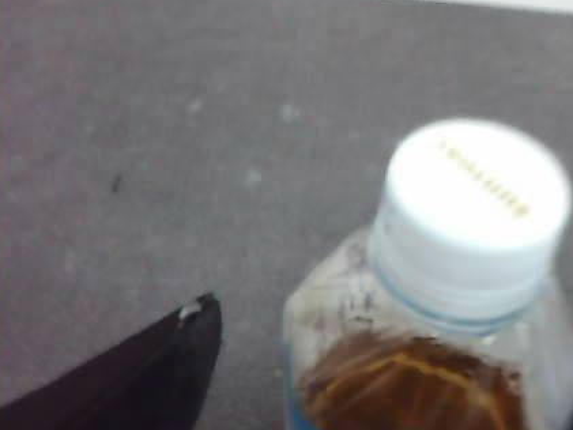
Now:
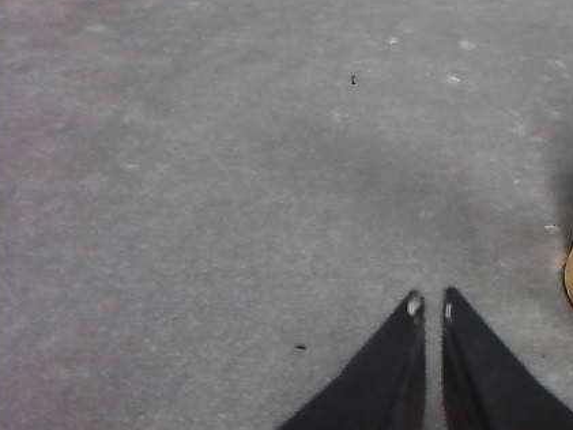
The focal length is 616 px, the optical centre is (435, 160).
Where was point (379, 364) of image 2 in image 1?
on the gripper
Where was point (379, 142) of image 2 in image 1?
[114, 306]
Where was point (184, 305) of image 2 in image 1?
out of view
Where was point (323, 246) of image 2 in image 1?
out of view
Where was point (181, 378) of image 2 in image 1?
out of view
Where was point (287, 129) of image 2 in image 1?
out of view
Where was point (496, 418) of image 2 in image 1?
on the gripper
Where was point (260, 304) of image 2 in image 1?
out of view
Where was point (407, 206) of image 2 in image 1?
out of view
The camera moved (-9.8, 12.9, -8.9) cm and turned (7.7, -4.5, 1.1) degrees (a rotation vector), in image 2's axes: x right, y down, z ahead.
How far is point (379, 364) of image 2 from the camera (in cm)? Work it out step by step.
In image 1: it moves with the camera, so can't triangulate
Depth by eye: about 9.1 cm
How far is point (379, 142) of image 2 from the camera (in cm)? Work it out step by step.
In image 1: (114, 306)
Lens distortion: small
With the camera's turn undone = (114, 306) rotated by (-7.7, 4.5, -1.1) degrees = (165, 395)
Shift in y = 395 - 142 = 253 px
Pixels from centre = 395 - 160 = 235 px
Depth = (focal length * move down - pixels from centre * move ahead) / shift = (616 * 12.9 - 235 * (-8.9)) / 253 = (7946.4 - (-2091.5)) / 253 = 10037.9 / 253 = 39.7 cm
